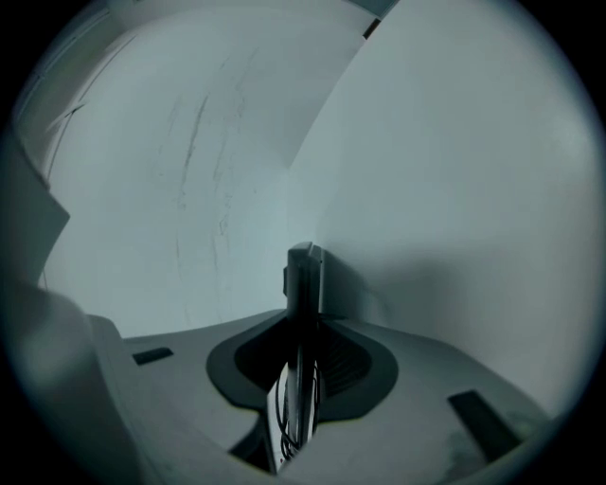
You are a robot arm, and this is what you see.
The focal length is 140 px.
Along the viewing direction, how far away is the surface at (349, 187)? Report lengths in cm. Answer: 13.7
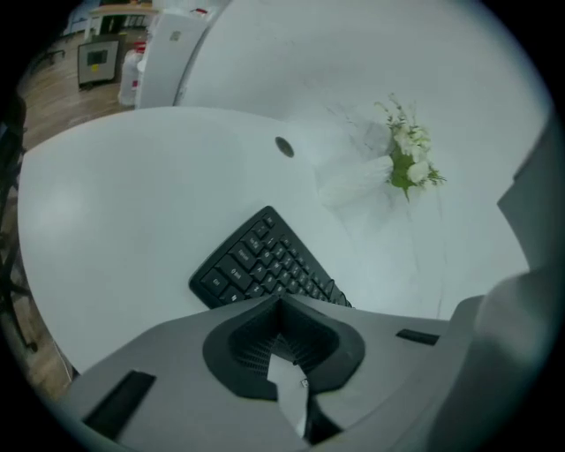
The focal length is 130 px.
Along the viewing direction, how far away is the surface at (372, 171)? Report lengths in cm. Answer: 26.2
